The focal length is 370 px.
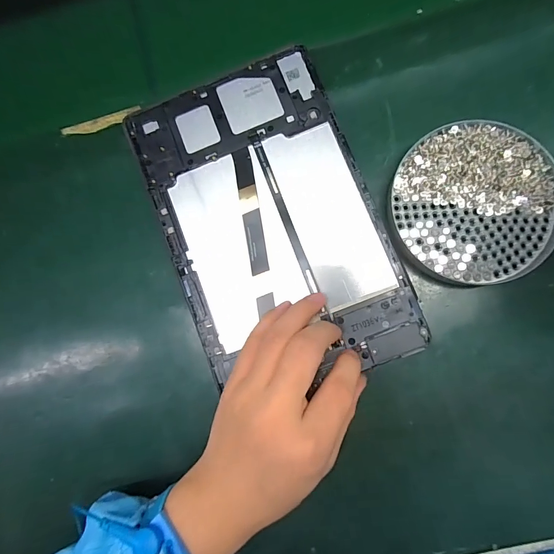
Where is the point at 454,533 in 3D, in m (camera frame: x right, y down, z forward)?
(0.120, 0.173, 0.255)

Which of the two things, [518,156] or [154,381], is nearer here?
[518,156]

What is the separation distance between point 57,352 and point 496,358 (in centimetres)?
33.0

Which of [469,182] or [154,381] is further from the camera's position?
[154,381]

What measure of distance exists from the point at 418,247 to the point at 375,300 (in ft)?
0.160

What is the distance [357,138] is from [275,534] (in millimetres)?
297

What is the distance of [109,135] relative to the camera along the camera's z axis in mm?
296

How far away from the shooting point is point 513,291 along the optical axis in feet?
0.865

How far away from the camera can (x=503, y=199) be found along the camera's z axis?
0.251 m

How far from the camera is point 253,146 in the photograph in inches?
10.55

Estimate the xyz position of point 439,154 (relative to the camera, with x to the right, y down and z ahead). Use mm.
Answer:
(116, -88, 253)

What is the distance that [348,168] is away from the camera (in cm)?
26.2

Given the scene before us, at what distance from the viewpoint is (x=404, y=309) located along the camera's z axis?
0.251 metres

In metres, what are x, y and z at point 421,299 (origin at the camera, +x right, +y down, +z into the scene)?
(0.105, 0.015, 0.265)

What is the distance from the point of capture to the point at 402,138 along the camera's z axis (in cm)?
27.4

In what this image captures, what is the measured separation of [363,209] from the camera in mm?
260

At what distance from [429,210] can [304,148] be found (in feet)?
0.331

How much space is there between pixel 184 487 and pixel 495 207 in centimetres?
27.3

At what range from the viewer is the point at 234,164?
0.270 meters

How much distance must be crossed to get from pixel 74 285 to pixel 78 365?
0.207 ft
